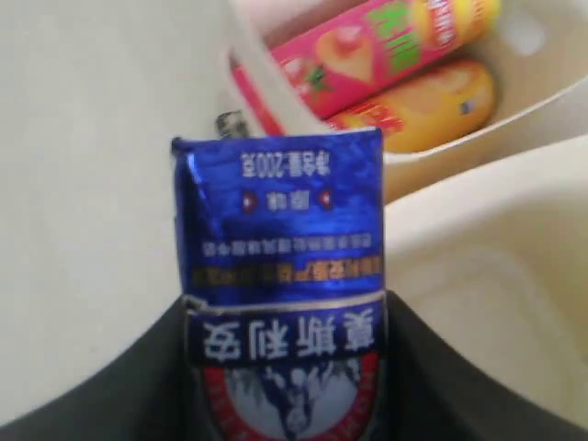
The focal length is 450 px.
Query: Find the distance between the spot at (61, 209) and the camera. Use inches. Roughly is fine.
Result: roughly 12 in
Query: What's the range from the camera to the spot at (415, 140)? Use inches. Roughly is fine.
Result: roughly 14 in
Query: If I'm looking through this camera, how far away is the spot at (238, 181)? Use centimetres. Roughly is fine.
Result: roughly 8 cm
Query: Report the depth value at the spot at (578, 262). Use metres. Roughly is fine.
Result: roughly 0.34 m
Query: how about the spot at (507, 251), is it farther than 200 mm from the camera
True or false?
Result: true
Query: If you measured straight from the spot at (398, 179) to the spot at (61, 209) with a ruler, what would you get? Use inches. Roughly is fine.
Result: roughly 9 in
